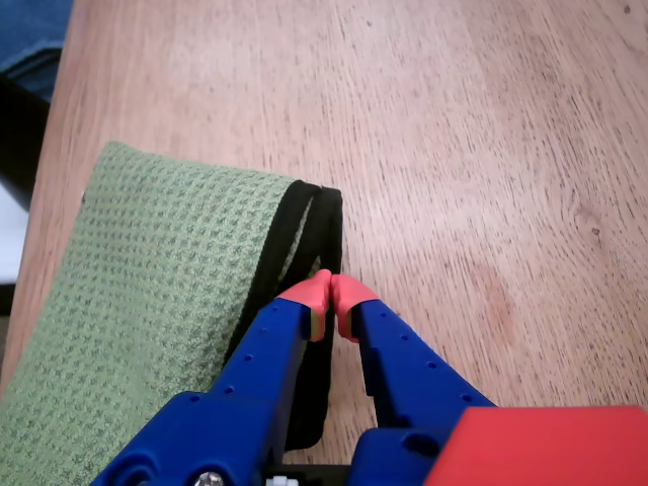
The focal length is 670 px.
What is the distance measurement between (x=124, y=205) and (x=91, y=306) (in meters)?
0.035

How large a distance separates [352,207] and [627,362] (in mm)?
116

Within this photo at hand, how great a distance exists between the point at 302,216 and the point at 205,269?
1.26 inches

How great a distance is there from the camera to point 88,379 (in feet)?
0.666

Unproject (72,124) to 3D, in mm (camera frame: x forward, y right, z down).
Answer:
(273, -116, -49)

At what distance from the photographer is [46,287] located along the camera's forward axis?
0.763 feet

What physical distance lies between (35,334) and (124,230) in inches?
1.88

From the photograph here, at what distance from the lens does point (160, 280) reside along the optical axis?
198mm

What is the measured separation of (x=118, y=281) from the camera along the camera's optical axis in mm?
210

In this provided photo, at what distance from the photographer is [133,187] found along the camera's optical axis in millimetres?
216

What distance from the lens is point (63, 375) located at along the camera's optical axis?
205 mm

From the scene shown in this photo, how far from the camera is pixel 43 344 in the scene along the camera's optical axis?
8.40 inches

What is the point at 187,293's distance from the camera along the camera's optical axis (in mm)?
191

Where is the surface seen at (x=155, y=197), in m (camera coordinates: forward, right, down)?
(0.209, -0.061, -0.013)

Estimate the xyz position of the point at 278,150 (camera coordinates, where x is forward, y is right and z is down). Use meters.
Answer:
(0.269, -0.028, -0.036)

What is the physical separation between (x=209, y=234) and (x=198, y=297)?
19mm

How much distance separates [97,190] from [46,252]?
0.036 meters

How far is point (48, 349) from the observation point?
0.694ft
